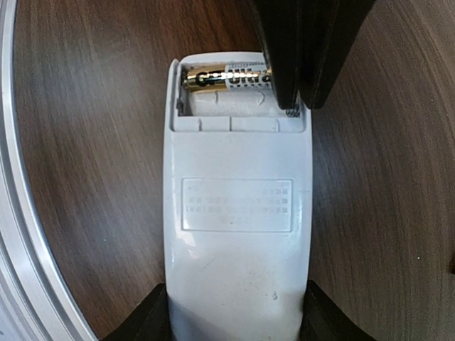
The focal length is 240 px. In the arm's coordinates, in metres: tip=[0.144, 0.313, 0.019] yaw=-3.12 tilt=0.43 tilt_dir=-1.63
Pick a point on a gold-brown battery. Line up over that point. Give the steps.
Gold-brown battery: at (236, 76)
Going straight down, the gripper lands at: (234, 298)
Gap right in the image ≈ 0.002 m
Gap up in the image ≈ 0.089 m
Image right, in the arm's axes = (cos(yaw), sin(yaw)) = (cos(-3.12), sin(-3.12)) = (-1.000, -0.022)
Image up, in the arm's axes = (-sin(yaw), cos(yaw)) = (0.022, -1.000)
Move = gap right × image right + gap up × image up = 0.002 × (-1.000, -0.022) + 0.089 × (0.022, -1.000) = (0.000, -0.089) m
New position = tip + move = (0.144, 0.313) + (0.000, -0.089) = (0.144, 0.224) m
Length of the move = √(0.000² + (-0.089)²) = 0.089 m
Lined up already (within 0.02 m)? 0.089 ≥ 0.02, so no
